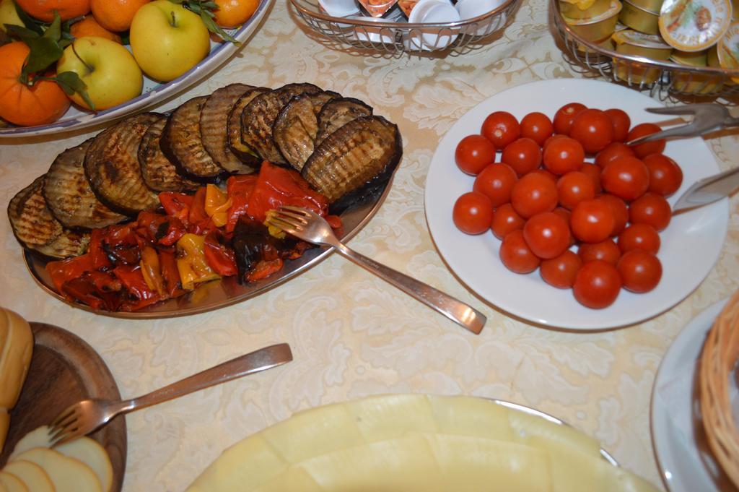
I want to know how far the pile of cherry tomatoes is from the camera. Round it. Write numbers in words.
Sixty-one centimetres

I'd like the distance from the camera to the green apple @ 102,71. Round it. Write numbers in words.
Seventy-three centimetres

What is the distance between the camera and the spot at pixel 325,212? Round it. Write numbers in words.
Sixty-five centimetres

